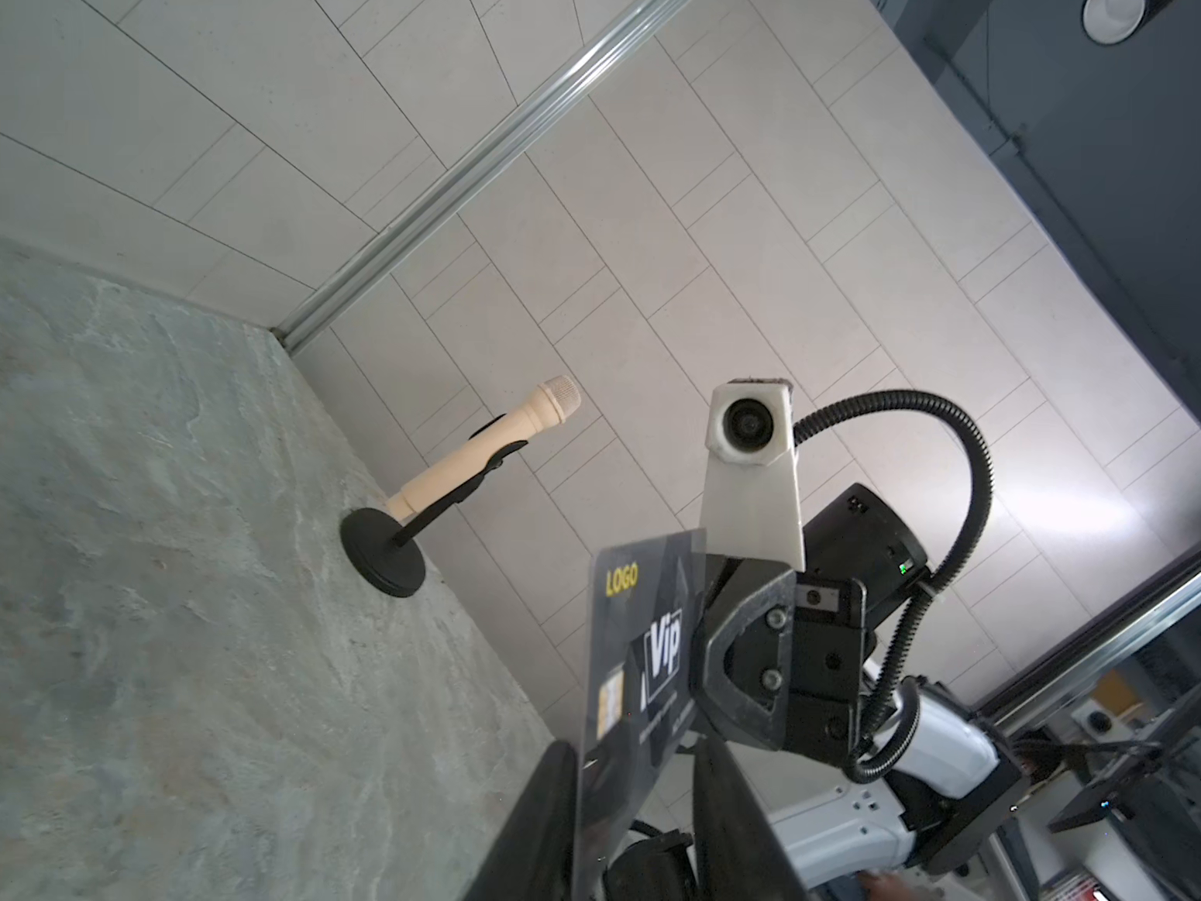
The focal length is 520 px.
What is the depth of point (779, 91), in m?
0.751
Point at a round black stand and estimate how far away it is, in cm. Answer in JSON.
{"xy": [393, 566], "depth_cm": 60.3}
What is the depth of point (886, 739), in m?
0.346
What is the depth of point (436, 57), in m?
0.601
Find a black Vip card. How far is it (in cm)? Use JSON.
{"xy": [646, 596], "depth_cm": 10.4}
